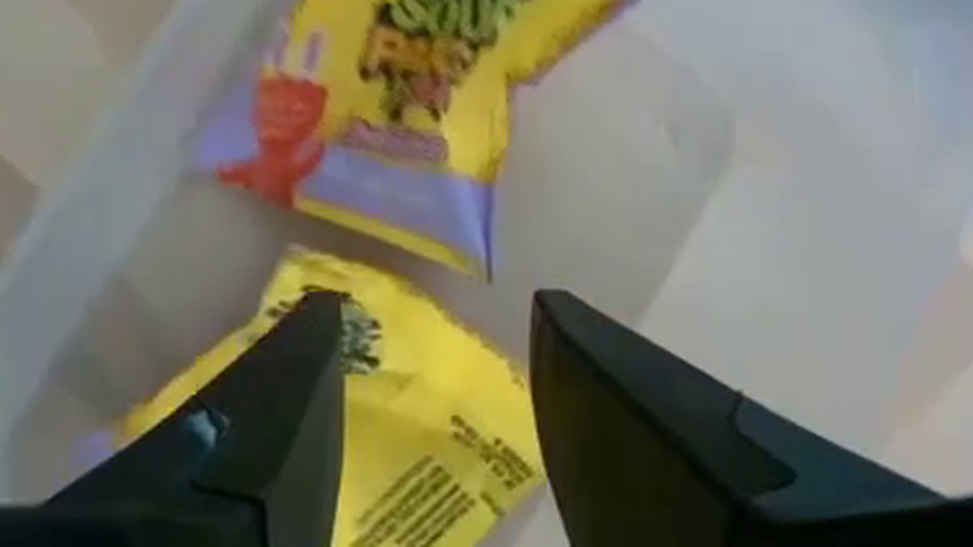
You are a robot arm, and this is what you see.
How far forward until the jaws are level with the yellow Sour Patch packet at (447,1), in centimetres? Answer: 7.5 cm
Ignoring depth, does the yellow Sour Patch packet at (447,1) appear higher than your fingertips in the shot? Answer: yes
